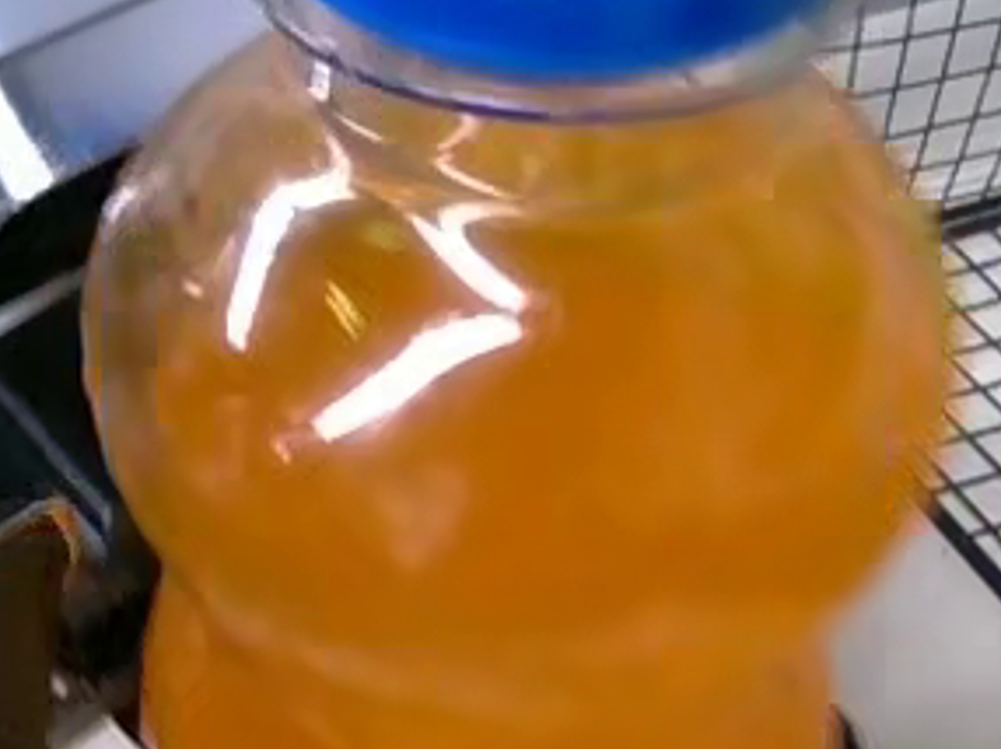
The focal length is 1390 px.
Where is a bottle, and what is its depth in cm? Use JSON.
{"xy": [519, 365], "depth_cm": 7.5}
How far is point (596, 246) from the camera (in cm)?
7.3
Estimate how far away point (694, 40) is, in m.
0.063
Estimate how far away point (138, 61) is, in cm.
9.6
